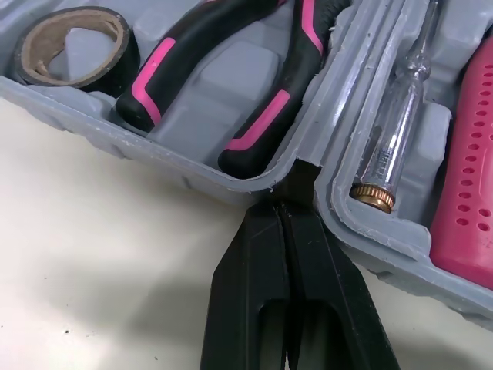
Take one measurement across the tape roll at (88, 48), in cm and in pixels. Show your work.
Physical span ≈ 4.3 cm
Edges: (19, 38), (139, 56)
Apparent span = sqrt((139 - 19)^2 + (56 - 38)^2) = 121 px
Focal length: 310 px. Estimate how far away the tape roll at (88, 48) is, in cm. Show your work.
Depth = focal length * physical span / apparent span = 310 * 4.3 / 121 = 11.0 cm
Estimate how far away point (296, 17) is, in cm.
11.8
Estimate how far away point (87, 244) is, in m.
0.094
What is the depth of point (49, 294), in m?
0.088
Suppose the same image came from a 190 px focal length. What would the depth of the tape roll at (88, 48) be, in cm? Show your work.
Depth = focal length * physical span / apparent span = 190 * 4.3 / 121 = 6.8 cm
